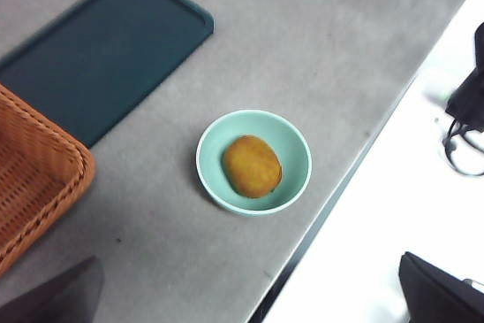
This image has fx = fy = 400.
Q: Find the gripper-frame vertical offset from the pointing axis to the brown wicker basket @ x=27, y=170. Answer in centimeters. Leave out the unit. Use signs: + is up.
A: -7.9
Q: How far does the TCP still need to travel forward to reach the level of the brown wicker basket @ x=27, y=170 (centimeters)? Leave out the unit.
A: 29.2
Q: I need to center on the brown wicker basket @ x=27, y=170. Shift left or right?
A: left
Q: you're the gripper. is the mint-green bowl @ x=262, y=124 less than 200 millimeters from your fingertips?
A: Nope.
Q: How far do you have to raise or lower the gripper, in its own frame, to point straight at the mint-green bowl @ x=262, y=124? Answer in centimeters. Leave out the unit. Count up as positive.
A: -3.9
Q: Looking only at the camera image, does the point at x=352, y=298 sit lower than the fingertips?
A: Yep.
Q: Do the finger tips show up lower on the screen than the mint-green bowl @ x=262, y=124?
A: Yep.
